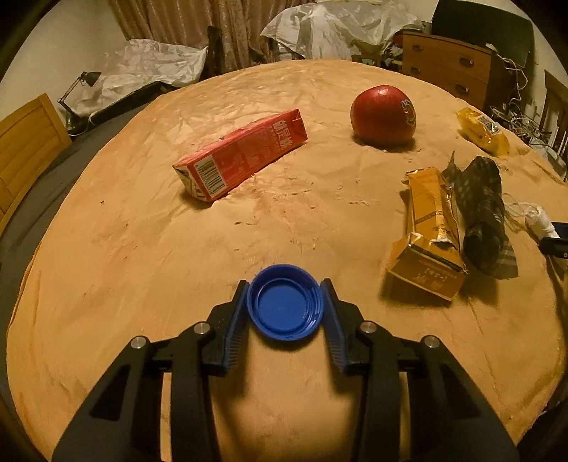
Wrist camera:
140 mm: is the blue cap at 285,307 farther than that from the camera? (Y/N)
N.
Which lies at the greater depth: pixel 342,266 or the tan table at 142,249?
The tan table at 142,249.
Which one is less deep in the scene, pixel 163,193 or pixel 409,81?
Pixel 163,193.
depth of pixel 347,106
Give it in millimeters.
318 mm.
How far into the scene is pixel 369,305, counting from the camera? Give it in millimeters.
109 mm.
